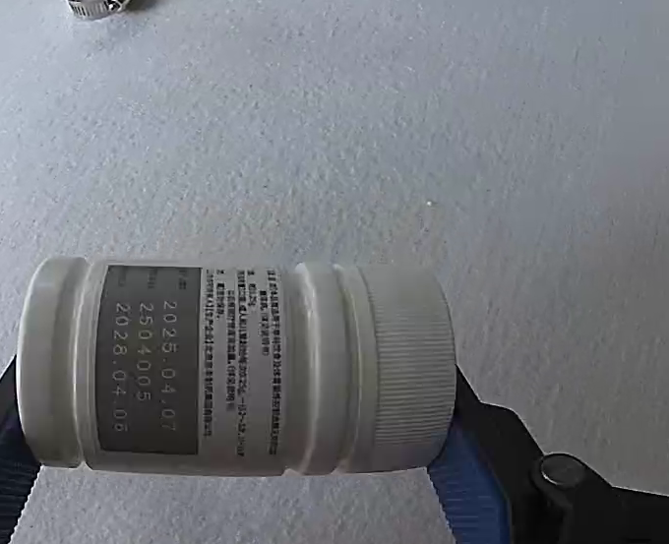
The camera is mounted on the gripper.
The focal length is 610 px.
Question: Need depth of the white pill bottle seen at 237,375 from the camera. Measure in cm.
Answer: 9 cm

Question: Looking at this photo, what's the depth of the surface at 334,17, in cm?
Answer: 26 cm

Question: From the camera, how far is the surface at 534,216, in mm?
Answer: 209 mm

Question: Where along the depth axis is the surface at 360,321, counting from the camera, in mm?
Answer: 97 mm

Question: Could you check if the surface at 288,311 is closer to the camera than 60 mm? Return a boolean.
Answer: false

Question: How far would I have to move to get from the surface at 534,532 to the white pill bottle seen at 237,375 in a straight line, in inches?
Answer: 2 in

